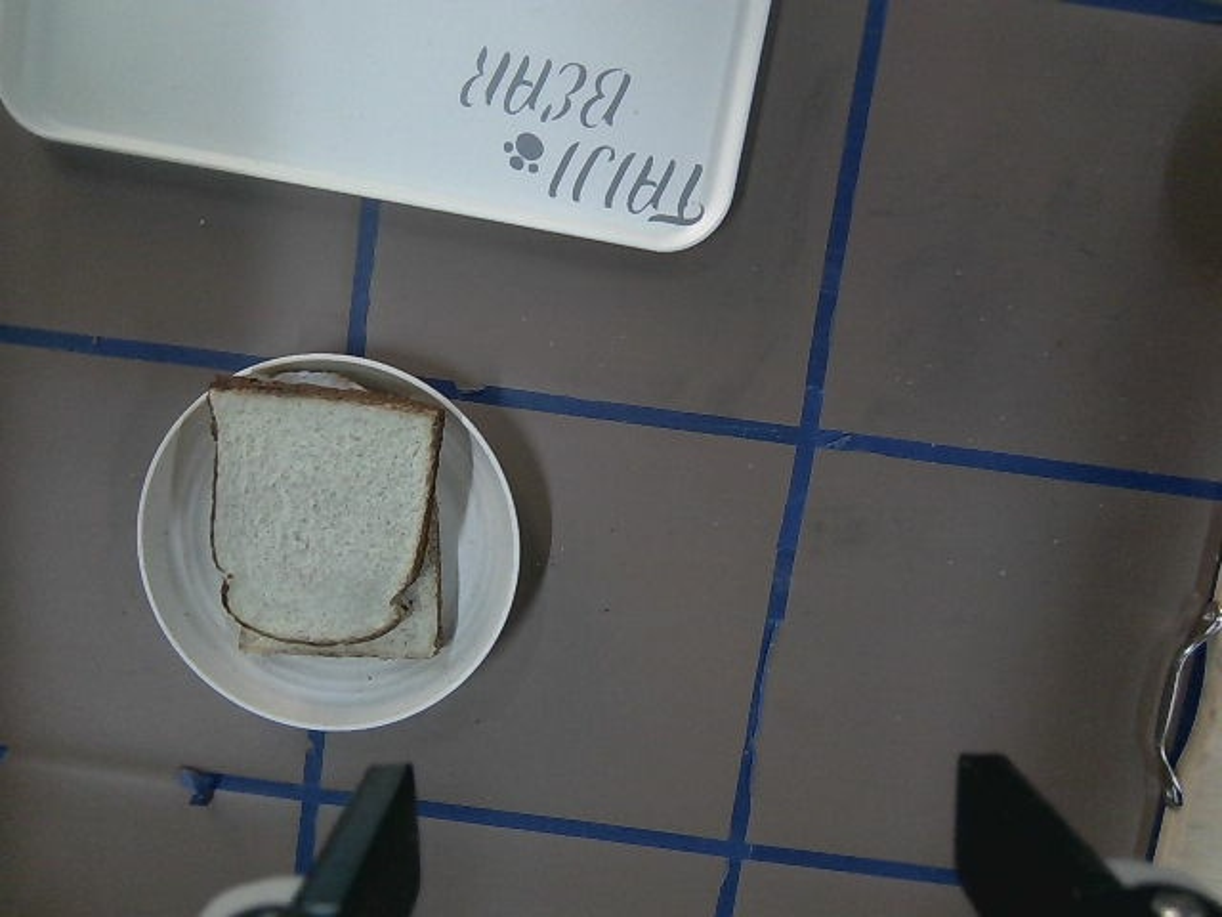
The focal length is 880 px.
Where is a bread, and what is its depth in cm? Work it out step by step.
Position in the image: (325, 472)
Edges: (215, 503), (427, 528)
Size in the image = sqrt((427 - 215)^2 + (528 - 503)^2) = 213 px
Physical size ≈ 10.5 cm
Depth = focal length * physical size / size in the image = 880 * 10.5 / 213 = 43.4 cm
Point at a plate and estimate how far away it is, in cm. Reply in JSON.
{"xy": [302, 692], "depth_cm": 48.6}
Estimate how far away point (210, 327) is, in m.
0.472
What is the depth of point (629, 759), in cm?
49.8
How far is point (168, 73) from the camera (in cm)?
45.2
